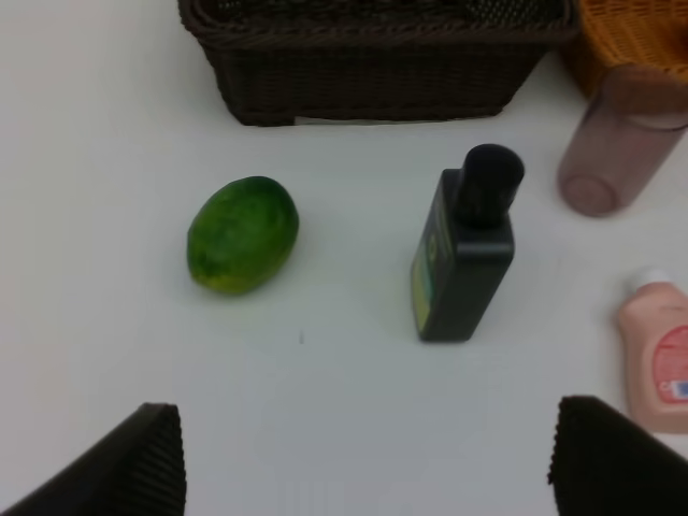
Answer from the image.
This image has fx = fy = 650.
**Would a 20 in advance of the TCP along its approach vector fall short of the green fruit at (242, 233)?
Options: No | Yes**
No

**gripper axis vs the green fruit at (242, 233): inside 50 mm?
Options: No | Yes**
No

